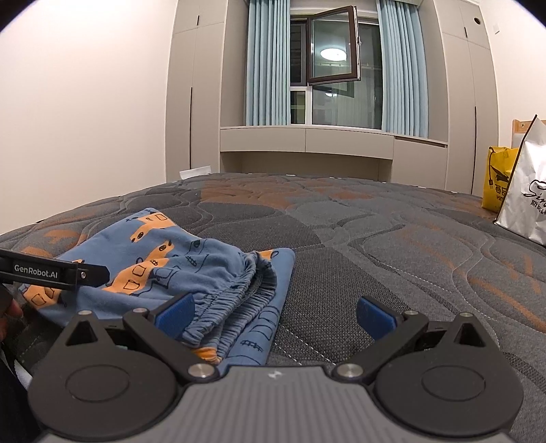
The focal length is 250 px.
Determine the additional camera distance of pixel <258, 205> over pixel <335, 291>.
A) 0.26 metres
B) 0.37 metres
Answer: B
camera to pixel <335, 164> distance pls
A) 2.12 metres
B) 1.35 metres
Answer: A
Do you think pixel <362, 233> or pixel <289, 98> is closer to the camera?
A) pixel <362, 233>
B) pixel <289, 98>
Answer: A
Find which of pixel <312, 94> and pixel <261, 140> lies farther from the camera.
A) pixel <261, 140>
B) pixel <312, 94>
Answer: B
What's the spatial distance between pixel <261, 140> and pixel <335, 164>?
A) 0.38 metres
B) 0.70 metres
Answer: B
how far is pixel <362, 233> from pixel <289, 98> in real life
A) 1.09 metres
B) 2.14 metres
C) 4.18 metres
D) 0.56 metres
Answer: B
